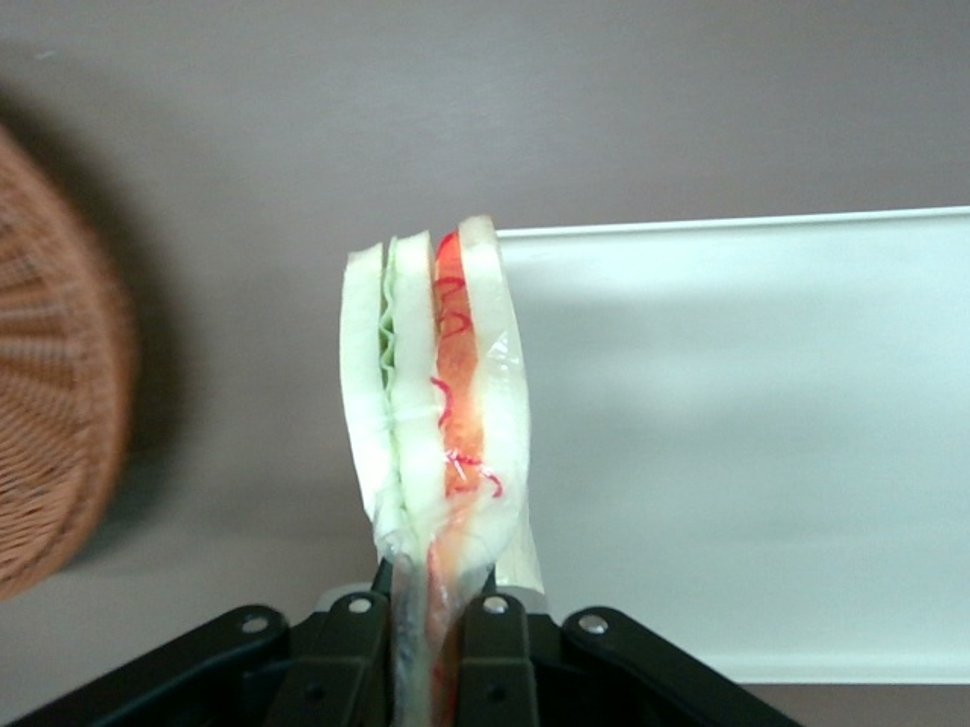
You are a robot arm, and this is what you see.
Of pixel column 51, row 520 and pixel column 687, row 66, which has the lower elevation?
pixel column 687, row 66
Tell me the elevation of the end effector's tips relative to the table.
0.158 m
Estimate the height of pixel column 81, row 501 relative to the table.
0.052 m
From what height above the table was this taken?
0.301 m
